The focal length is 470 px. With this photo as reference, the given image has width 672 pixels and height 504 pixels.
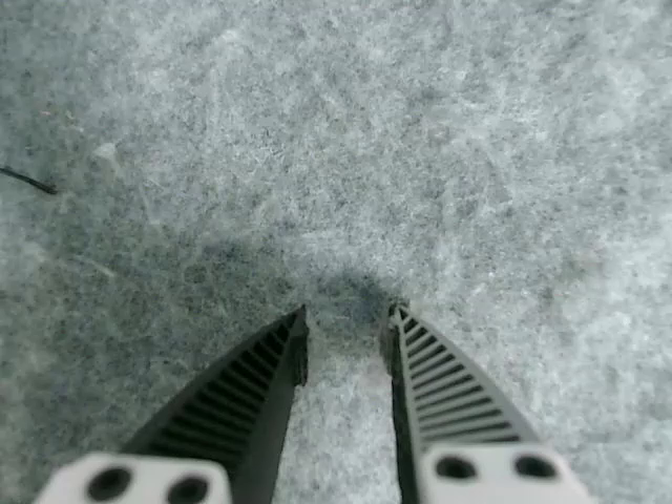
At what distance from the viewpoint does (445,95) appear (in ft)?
0.455

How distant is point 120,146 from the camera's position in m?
0.138

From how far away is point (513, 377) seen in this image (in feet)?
0.436

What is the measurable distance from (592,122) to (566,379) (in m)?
0.074

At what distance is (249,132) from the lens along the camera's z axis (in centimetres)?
13.8

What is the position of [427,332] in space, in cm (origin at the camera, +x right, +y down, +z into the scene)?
(2.2, 1.9, 11.2)

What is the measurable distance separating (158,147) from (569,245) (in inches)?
4.79

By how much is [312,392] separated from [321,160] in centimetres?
6.6

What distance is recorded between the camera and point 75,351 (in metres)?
0.134

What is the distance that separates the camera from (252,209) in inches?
5.38

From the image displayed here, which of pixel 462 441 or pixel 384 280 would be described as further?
pixel 384 280

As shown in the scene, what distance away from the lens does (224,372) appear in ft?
0.339

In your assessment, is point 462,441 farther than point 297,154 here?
No

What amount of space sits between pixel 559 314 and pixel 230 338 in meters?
0.093

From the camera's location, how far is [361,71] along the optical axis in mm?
139

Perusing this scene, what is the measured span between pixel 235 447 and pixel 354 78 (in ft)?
0.343

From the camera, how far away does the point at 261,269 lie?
135mm

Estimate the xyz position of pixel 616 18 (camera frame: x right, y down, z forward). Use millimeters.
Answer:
(84, -69, 140)

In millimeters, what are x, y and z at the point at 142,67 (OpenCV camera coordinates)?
(-57, -54, 140)
